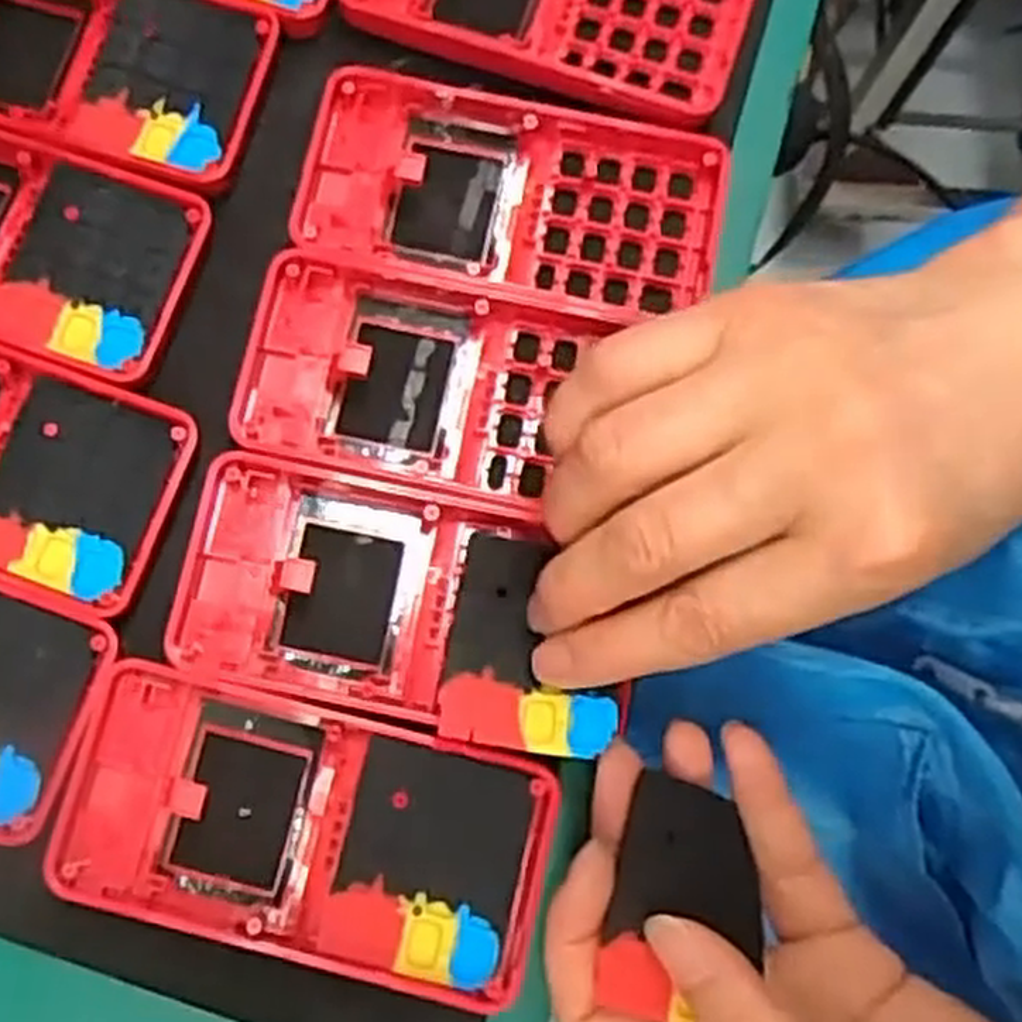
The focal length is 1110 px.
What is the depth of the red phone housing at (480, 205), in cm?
32.6
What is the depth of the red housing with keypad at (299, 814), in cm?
28.4
